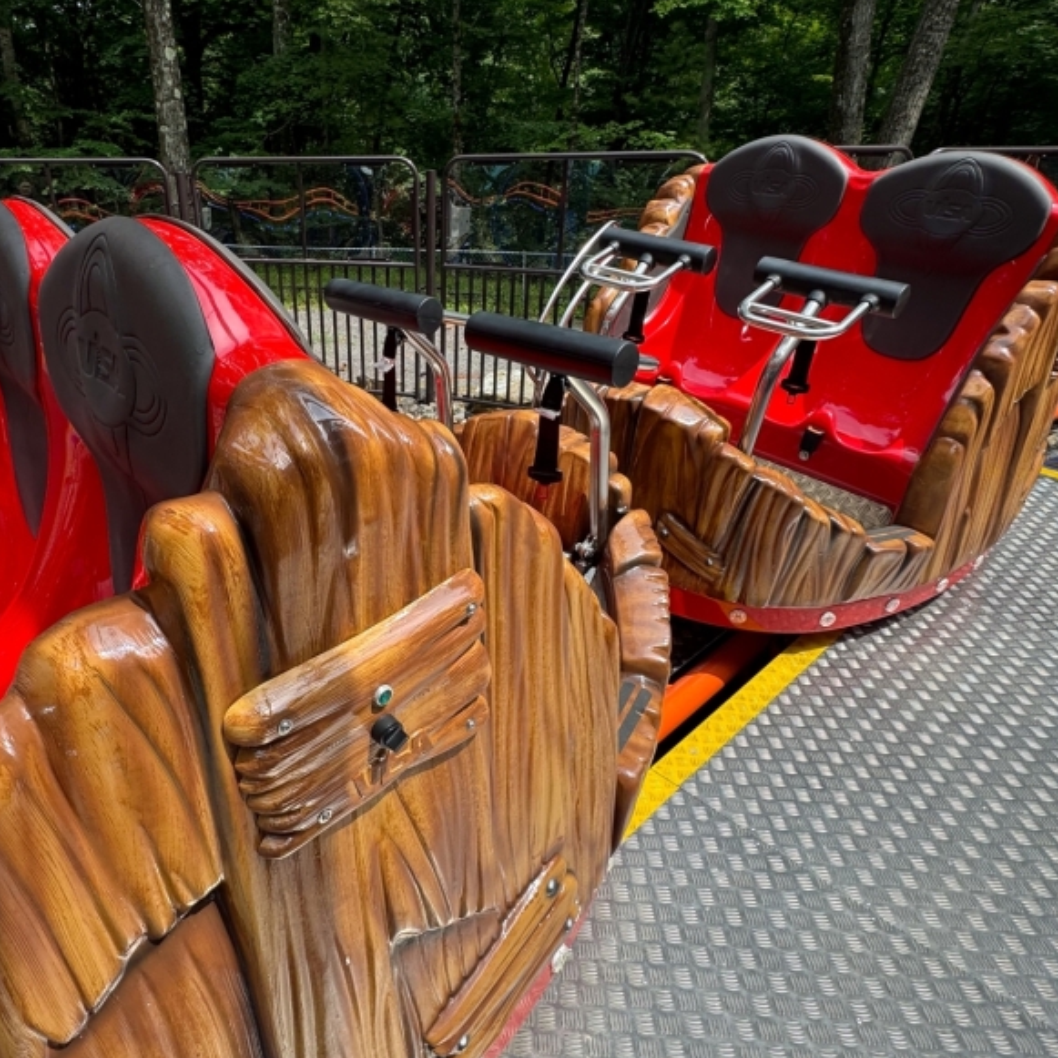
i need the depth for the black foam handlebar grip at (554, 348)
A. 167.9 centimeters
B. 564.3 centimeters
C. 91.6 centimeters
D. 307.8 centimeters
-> A
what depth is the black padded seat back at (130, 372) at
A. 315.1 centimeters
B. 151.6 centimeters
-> B
